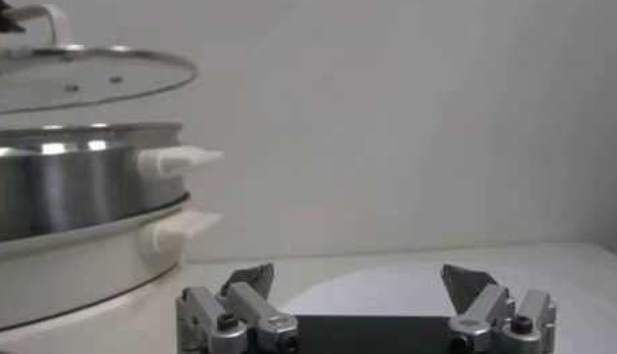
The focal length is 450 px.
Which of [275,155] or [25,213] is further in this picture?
[275,155]

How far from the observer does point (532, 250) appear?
667mm

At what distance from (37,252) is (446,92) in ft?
1.875

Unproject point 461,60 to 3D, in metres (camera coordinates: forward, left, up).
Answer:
(0.669, -0.238, 0.181)

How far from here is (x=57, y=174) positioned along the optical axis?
1.025 feet

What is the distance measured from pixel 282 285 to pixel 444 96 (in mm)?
373

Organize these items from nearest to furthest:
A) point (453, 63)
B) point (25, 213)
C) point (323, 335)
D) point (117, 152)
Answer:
point (323, 335) < point (25, 213) < point (117, 152) < point (453, 63)

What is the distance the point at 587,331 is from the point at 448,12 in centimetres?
48.0

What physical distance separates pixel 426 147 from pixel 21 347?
0.562 metres

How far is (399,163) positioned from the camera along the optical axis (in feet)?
2.290

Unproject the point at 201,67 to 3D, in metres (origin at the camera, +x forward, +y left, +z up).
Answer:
(0.706, 0.167, 0.173)

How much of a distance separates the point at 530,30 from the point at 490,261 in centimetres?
35.7

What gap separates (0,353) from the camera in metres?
0.301

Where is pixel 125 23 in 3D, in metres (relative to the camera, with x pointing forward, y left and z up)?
(0.709, 0.285, 0.240)

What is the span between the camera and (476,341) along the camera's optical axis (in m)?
0.141

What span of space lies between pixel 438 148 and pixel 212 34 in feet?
1.304

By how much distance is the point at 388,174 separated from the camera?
27.63 inches

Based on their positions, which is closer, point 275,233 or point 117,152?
point 117,152

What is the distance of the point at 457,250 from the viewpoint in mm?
701

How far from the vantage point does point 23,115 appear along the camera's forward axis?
0.745 metres

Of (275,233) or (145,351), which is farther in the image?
(275,233)

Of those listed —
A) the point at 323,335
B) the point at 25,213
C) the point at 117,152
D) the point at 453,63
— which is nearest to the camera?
the point at 323,335

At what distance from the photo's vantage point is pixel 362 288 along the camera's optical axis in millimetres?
518
